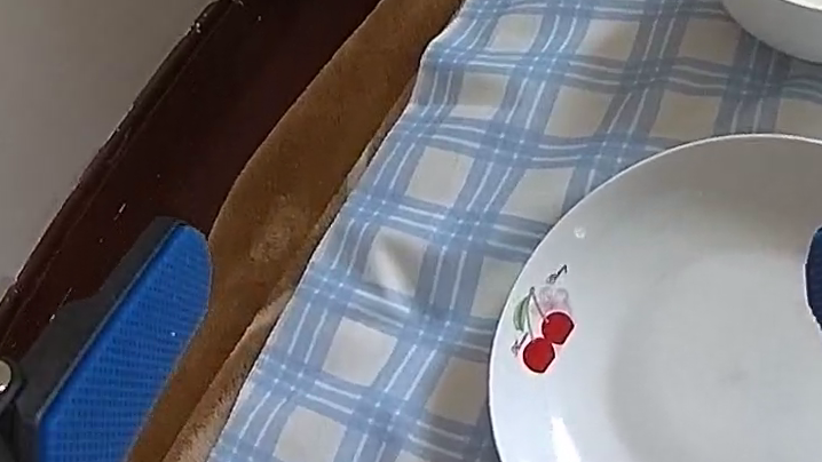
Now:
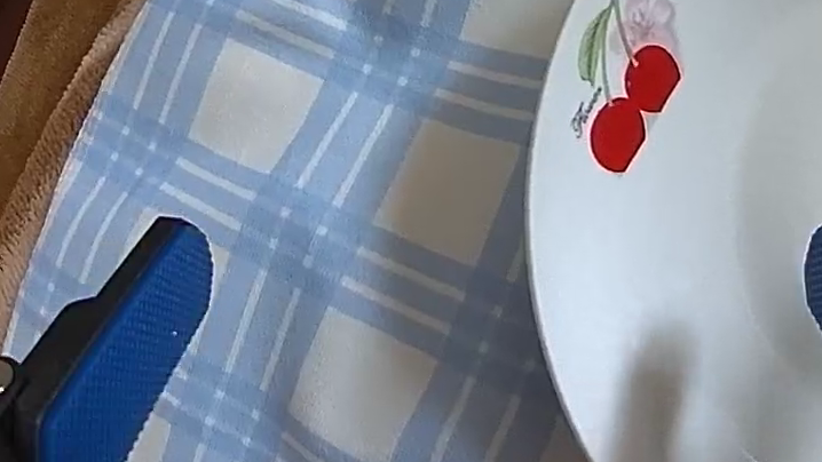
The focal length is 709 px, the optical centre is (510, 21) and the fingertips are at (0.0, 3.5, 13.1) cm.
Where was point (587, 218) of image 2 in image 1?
[523, 395]
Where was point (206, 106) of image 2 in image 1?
[332, 353]
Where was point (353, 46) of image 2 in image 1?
[413, 320]
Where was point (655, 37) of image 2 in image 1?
[557, 307]
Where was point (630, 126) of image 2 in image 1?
[546, 350]
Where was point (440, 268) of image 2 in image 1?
[457, 427]
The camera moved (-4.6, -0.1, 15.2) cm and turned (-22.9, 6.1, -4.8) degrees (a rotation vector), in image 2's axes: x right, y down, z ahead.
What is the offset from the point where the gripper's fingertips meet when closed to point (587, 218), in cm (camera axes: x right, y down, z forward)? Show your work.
Same point in image 1: (523, 395)
Lens distortion: large, but it has little effect on this depth
Corrected for the turn = (523, 395) rotated by (22.9, -6.1, 4.8) degrees = (432, 80)
Disparity in x = 432 - 587 = -155 px
Pixels from centre = 432 - 510 = -78 px
Depth = (focal length × move right - pixels from centre × move ahead) / disparity = (709 × (-4.6) - (-78) × 15.2) / (-155) = (-3261.4 - (-1185.6)) / (-155) = -2075.8 / (-155) = 13.4 cm
Right of the camera ≈ 1.5 cm
Down from the camera ≈ 3.9 cm
Offset = (right, down, depth) - fingertips = (1.5, 3.9, 13.4) - (0.0, 3.5, 13.1) = (1.5, 0.4, 0.3) cm
Would closing now pinch that exact spot? yes
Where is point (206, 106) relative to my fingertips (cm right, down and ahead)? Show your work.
Same point in image 1: (332, 353)
Lens distortion: too large to triangulate
Estimated depth ≈ 17.1 cm
Right of the camera ≈ -7.9 cm
Down from the camera ≈ 2.2 cm
Offset = (right, down, depth) - fingertips = (-7.9, 2.2, 17.1) - (0.0, 3.5, 13.1) = (-7.9, -1.3, 4.0) cm
Would closing now pinch that exact spot? no
